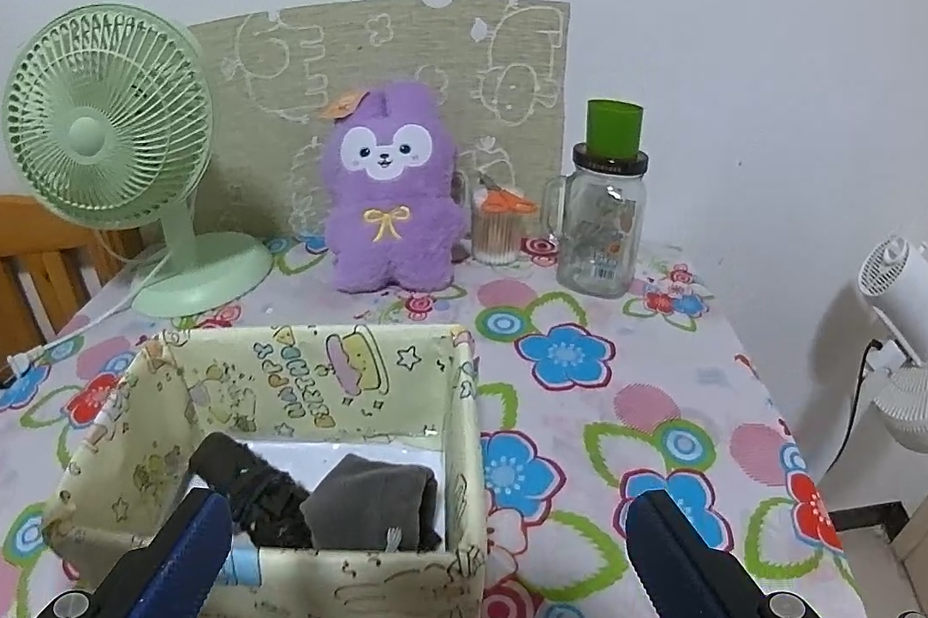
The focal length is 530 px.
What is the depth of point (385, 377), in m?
0.309
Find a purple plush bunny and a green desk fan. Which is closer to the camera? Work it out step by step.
Purple plush bunny: at (395, 221), depth ~ 48.7 cm
Green desk fan: at (105, 98), depth ~ 33.3 cm
Comparison: 33.3 < 48.7
Answer: green desk fan
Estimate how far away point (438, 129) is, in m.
0.500
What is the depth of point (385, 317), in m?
0.485
